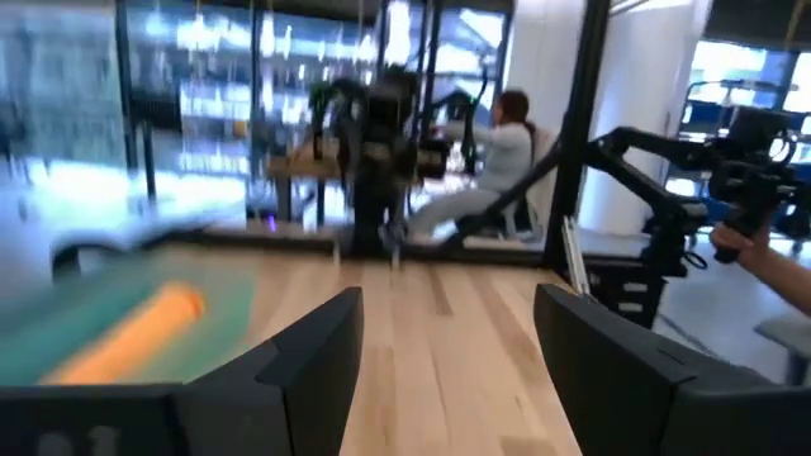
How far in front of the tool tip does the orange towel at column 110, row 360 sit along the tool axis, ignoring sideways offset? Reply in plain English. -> That'd be 184 mm.
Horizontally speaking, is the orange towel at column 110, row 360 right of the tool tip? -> No.
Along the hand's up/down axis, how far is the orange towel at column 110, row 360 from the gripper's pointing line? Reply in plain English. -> Target offset 160 mm down.
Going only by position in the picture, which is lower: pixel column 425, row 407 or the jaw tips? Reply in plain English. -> In the picture, pixel column 425, row 407 appears lower than the jaw tips.
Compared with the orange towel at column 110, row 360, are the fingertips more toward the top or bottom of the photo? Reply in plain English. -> The fingertips are closer to the top edge than the orange towel at column 110, row 360.
